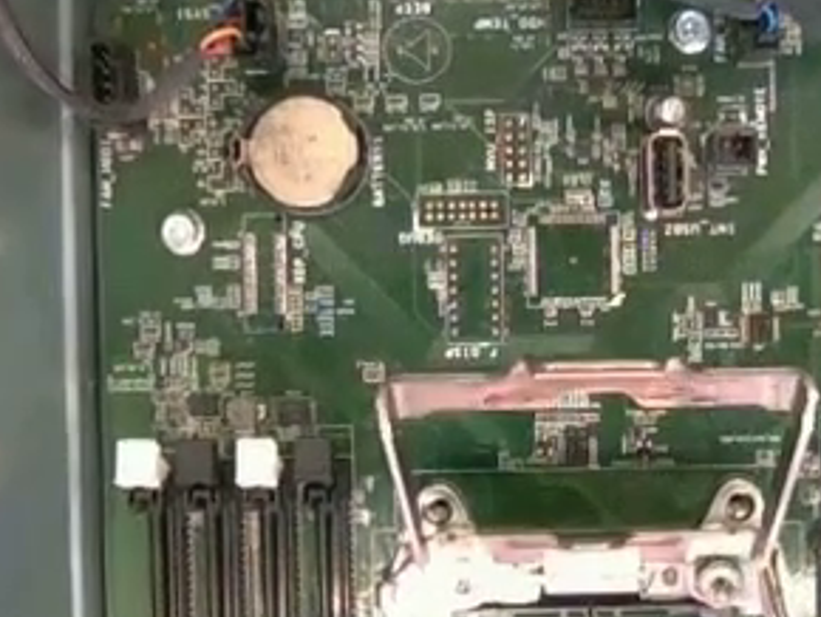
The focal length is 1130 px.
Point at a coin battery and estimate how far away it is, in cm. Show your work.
Pixel: (298, 154)
Opposite edges: (260, 107), (350, 197)
Apparent span = √((350 - 260)² + (197 - 107)²) = 127 px
Actual span ≈ 2.3 cm
Depth = focal length × actual span / apparent span = 1130 × 2.3 / 127 = 20.5 cm
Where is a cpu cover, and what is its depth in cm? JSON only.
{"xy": [601, 394], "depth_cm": 20.8}
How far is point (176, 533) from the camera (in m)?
0.20
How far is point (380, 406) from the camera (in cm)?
20.6
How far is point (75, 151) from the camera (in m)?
0.20
